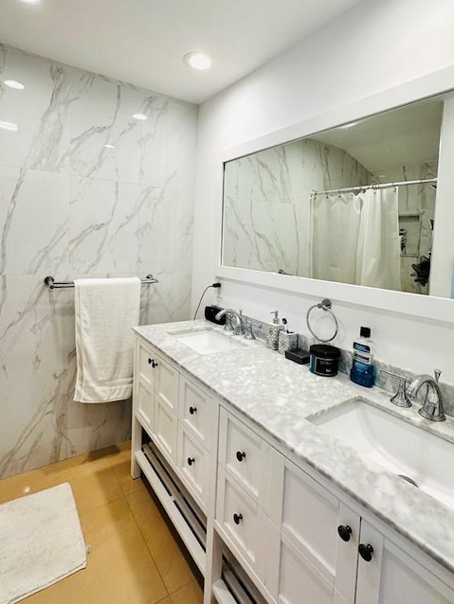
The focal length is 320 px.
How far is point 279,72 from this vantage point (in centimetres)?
155

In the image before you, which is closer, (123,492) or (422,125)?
(422,125)

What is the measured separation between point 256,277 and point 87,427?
4.91 feet

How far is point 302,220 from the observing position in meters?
1.58

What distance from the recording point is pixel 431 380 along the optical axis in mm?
1058

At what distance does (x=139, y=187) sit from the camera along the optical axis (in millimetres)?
2087

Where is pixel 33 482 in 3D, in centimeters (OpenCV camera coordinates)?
(-112, 102, 198)

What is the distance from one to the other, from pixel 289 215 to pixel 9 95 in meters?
1.67

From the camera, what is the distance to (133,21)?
1.36m

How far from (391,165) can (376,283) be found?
18.3 inches

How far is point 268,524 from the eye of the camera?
1.01 metres

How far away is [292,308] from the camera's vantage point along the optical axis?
1.63m

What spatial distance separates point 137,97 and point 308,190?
1.36m

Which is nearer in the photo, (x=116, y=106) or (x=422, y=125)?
(x=422, y=125)

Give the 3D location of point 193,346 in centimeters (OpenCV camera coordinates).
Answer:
(-20, 26, 196)

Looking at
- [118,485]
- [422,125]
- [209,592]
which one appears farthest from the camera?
[118,485]

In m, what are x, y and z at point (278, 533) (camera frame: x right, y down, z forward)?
(0.15, 0.65, 0.98)

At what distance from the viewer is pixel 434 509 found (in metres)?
0.70

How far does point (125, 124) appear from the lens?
6.47 ft

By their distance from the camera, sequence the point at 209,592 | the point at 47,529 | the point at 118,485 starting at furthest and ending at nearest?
the point at 118,485 > the point at 47,529 > the point at 209,592

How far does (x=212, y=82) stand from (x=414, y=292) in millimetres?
1733

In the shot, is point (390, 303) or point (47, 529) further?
point (47, 529)

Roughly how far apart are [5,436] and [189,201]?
6.13ft
